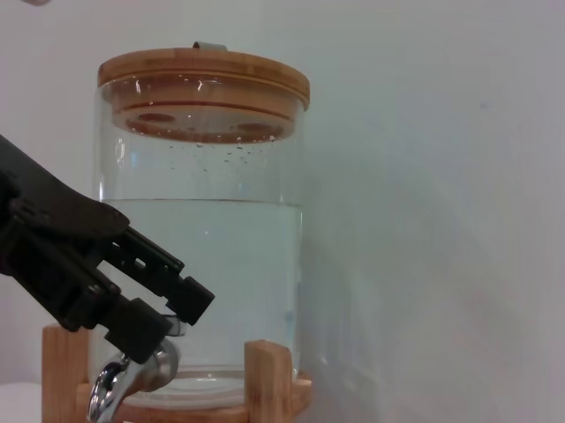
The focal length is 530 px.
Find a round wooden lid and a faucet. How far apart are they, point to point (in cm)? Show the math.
Round wooden lid: pixel (187, 61), depth ≈ 32.4 cm
Faucet: pixel (122, 378), depth ≈ 29.3 cm
Difference in the image plane ≈ 18.4 cm
Depth difference = 32.4 - 29.3 = 3.1 cm
Total distance = sqrt(difference in the image plane^2 + depth difference^2) = sqrt(18.4^2 + 3.1^2) = 18.7 cm
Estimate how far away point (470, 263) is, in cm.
40.9
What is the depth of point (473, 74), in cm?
41.2
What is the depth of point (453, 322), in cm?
41.6
